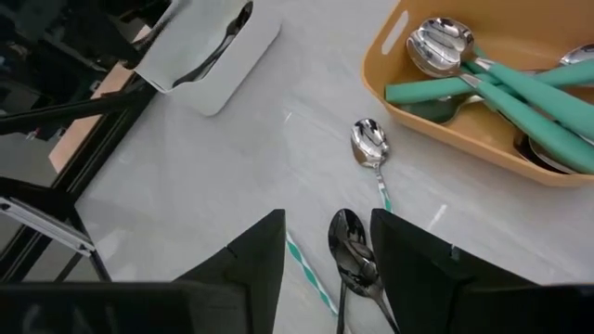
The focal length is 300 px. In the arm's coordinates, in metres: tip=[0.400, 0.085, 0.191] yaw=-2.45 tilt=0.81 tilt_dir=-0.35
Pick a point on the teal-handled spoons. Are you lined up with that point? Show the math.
Teal-handled spoons: pixel (518, 109)
Spot straight below the gripper: (409, 247)
Gap right in the image ≈ 0.098 m
Gap up in the image ≈ 0.104 m
Image right, in the arm's axes = (cos(yaw), sin(yaw)) = (cos(-2.45), sin(-2.45)) = (-0.770, -0.638)
Image up, in the arm's axes = (-sin(yaw), cos(yaw)) = (0.638, -0.770)
Move = gap right × image right + gap up × image up = 0.098 × (-0.770, -0.638) + 0.104 × (0.638, -0.770) = (-0.009, -0.143) m
Goal = tip + move = (0.400, 0.085) + (-0.009, -0.143) = (0.391, -0.058) m
Length of the move = √((-0.009)² + (-0.143)²) = 0.143 m
Lined up (within 0.02 m)? 0.143 ≥ 0.02, so no
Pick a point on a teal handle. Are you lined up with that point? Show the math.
Teal handle: pixel (309, 269)
Spot straight below the gripper: (409, 247)
Gap right in the image ≈ -0.098 m
Gap up in the image ≈ -0.019 m
Image right, in the arm's axes = (cos(yaw), sin(yaw)) = (cos(-2.45), sin(-2.45)) = (-0.770, -0.638)
Image up, in the arm's axes = (-sin(yaw), cos(yaw)) = (0.638, -0.770)
Move = gap right × image right + gap up × image up = -0.098 × (-0.770, -0.638) + (-0.019) × (0.638, -0.770) = (0.063, 0.077) m
Goal = tip + move = (0.400, 0.085) + (0.063, 0.077) = (0.463, 0.162) m
Length of the move = √(0.063² + 0.077²) = 0.099 m
Lined up (within 0.02 m)? 0.099 ≥ 0.02, so no
